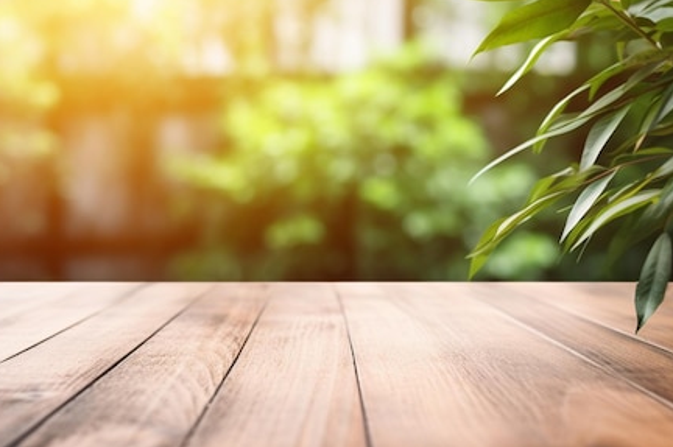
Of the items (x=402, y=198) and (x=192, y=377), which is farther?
(x=402, y=198)

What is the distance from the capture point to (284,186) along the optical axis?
3580mm

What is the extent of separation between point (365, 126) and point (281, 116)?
0.42 metres

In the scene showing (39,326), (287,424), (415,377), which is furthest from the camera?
(39,326)

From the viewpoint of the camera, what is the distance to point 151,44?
3987mm

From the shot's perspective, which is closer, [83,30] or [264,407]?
[264,407]

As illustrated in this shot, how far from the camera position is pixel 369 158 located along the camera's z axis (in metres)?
3.55

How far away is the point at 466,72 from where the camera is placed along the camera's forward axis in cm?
394

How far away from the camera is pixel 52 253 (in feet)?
13.0

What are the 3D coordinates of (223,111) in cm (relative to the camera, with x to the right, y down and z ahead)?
(-53, -53, 395)

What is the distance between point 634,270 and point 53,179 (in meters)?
2.72

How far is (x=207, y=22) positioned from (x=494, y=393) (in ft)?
12.3

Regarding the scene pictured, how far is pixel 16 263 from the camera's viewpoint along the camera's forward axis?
12.9ft

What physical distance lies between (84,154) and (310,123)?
1208mm

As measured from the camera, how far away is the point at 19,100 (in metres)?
3.84

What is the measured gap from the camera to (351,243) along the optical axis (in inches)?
143

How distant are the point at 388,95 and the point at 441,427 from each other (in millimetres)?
3164

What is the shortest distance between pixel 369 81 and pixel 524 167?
79cm

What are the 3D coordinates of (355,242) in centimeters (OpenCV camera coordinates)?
(8, 8, 362)

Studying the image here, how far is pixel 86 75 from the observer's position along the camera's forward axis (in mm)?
4015

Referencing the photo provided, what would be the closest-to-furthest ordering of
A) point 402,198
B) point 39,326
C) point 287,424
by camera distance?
point 287,424 < point 39,326 < point 402,198

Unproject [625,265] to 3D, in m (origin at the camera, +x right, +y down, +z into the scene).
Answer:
(1.29, 0.19, 3.70)

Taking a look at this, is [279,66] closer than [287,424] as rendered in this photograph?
No
